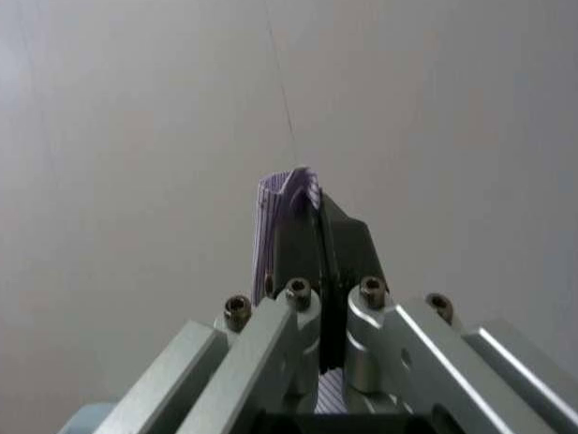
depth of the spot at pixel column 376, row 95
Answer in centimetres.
about 55.5 cm
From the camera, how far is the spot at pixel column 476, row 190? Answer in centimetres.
about 48.0 cm
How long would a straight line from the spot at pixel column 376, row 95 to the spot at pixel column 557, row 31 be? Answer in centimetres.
about 25.3 cm
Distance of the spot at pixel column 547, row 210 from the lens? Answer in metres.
about 0.433 m
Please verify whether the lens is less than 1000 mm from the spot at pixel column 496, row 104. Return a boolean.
true
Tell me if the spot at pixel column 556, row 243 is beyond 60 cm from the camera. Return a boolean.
false
